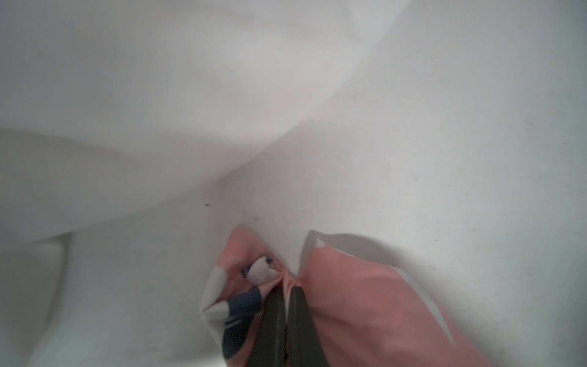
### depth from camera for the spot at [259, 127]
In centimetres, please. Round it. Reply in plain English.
It's about 9 centimeters away.

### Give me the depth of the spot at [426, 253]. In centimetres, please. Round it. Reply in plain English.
Close to 11 centimeters.

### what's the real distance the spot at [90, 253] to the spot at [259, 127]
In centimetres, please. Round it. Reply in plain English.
approx 8 centimeters

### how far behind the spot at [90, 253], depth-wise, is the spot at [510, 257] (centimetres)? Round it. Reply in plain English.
Just about 4 centimeters.

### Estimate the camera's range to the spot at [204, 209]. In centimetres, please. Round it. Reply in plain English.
I'd say 9 centimeters.

